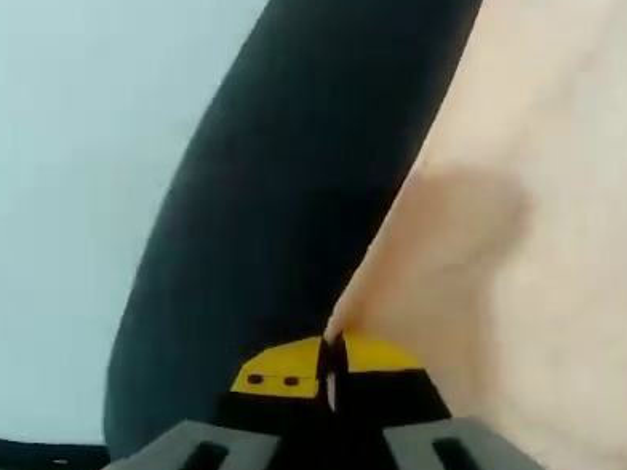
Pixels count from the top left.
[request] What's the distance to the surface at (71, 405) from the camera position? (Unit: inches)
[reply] The distance from the camera to the surface at (71, 405) is 13.5 inches.
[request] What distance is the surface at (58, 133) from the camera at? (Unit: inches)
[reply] The camera sees the surface at (58, 133) at a depth of 9.5 inches.
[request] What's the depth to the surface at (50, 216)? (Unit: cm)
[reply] The camera is separated from the surface at (50, 216) by 26.5 centimetres.
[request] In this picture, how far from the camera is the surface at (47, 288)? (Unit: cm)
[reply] The distance from the camera to the surface at (47, 288) is 28.4 centimetres.
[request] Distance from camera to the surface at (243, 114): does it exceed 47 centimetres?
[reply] No.
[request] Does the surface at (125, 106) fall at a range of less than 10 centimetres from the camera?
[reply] No.
